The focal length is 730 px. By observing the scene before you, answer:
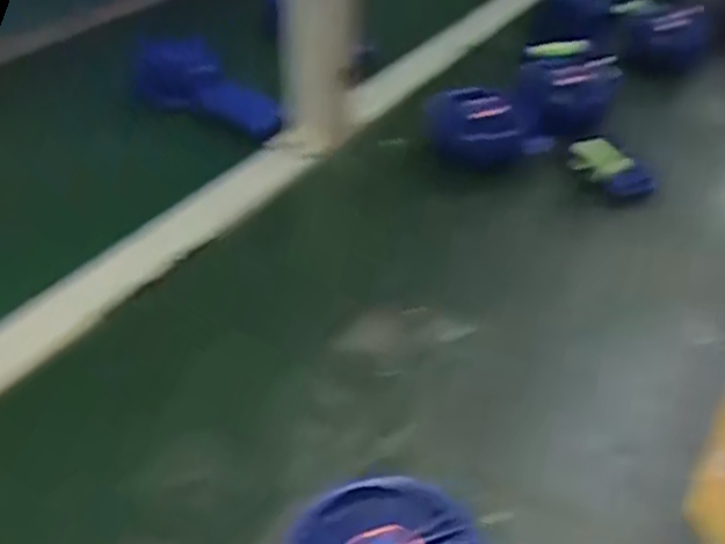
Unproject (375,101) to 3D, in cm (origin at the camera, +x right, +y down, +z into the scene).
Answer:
(1.4, -19.2, 82.7)

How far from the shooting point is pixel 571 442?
1.411 ft

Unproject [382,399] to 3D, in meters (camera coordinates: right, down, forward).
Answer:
(0.012, 0.077, 0.443)

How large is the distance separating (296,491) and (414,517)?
0.083 meters

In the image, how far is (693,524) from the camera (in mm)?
384

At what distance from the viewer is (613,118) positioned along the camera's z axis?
70.6 centimetres

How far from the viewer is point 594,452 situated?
0.420 meters

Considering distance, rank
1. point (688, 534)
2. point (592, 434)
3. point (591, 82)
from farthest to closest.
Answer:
point (591, 82)
point (592, 434)
point (688, 534)

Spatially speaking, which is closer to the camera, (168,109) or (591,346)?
(591,346)

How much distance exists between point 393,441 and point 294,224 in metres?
0.207

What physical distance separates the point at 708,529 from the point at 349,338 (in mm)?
232

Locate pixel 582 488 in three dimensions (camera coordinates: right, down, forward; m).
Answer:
(0.120, 0.118, 0.399)

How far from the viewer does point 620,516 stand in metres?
0.388

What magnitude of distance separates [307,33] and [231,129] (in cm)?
11.0

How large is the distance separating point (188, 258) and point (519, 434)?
25.5 cm

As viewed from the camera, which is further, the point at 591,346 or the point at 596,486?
the point at 591,346

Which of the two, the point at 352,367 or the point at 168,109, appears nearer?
the point at 352,367

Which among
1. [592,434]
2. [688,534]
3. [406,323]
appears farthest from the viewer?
[406,323]

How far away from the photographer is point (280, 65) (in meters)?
0.634

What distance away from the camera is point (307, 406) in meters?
0.440

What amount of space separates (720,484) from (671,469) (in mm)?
26

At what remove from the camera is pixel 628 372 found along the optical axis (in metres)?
0.469

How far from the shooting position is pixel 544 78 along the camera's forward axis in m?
0.672
